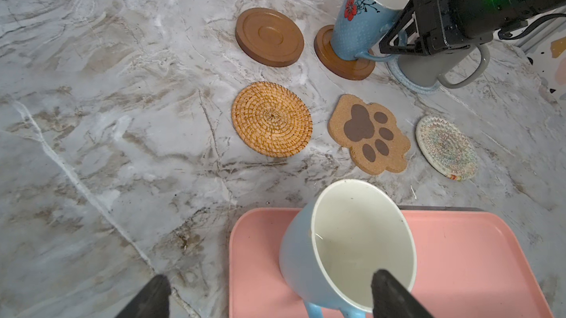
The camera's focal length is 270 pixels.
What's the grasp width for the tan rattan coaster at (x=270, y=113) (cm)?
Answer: roughly 10.5 cm
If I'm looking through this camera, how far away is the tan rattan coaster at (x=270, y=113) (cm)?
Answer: 34.2 cm.
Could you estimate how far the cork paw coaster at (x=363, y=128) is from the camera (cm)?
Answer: Depth: 37.6 cm.
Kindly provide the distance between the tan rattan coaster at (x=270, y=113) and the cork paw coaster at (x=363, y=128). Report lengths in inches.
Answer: ~5.3 in
